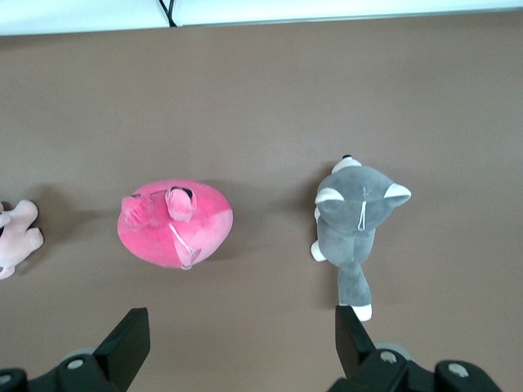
how far is the pink toy off the gripper centerline, left or right? -> 116 mm left
What's the camera depth reading for the pink toy? -> 468 mm
